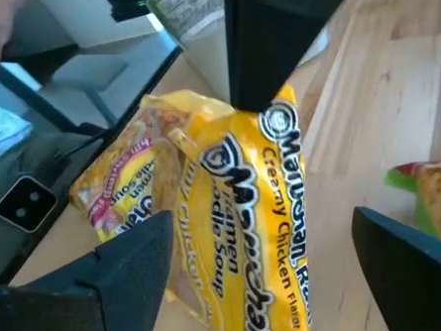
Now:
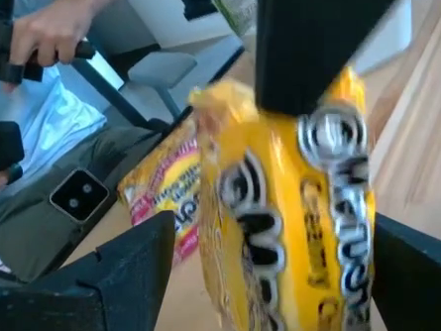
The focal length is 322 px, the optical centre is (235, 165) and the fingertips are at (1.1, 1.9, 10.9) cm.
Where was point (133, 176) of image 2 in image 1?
[85, 179]
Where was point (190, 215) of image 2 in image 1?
[150, 208]
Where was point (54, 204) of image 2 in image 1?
out of view
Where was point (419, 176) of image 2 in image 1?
[342, 155]
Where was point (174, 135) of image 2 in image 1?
[124, 136]
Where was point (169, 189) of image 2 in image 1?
[127, 187]
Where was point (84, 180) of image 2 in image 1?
[31, 188]
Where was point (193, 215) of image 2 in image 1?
[152, 207]
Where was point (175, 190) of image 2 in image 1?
[133, 187]
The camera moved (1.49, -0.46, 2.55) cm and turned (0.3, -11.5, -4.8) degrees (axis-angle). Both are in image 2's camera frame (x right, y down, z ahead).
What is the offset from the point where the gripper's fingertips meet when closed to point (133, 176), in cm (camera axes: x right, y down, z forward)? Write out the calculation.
Same point in image 1: (85, 179)
Lens distortion: small
Without the rotation = (85, 179) rotated by (-0.3, 11.5, 4.8) degrees = (157, 171)
Disparity in x = 157 − 133 = 24 px
Pixels from centre = 157 − 235 = -78 px
Depth = (focal length × move right − pixels from centre × move ahead) / disparity = (322 × 1.49 − (-78) × 2.55) / 24 = (479.78 − (-198.9)) / 24 = 678.68 / 24 = 28.3 cm
Right of the camera = (x − centre x) × depth / focal length = (133 − 235) × 28.3 / 322 = -9.0 cm
Down from the camera = (y − centre y) × depth / focal length = (176 − 165) × 28.3 / 322 = 1.0 cm
Offset = (right, down, depth) − fingertips = (-9.0, 1.0, 28.3) − (1.1, 1.9, 10.9) = (-10.1, -0.9, 17.4) cm
Between the fingers? no
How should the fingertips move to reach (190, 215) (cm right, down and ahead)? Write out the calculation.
Same point in image 1: (150, 208)
Lens distortion: small
Without the rotation = (150, 208) rotated by (-0.3, 11.5, 4.8) degrees = (213, 204)
Disparity in x = 213 − 190 = 23 px
Pixels from centre = 213 − 235 = -22 px
Depth = (focal length × move right − pixels from centre × move ahead) / disparity = (322 × 1.49 − (-22) × 2.55) / 23 = (479.78 − (-56.1)) / 23 = 535.88 / 23 = 23.3 cm
Right of the camera = (x − centre x) × depth / focal length = (190 − 235) × 23.3 / 322 = -3.3 cm
Down from the camera = (y − centre y) × depth / focal length = (215 − 165) × 23.3 / 322 = 3.6 cm
Offset = (right, down, depth) − fingertips = (-3.3, 3.6, 23.3) − (1.1, 1.9, 10.9) = (-4.4, 1.7, 12.4) cm
Between the fingers? no
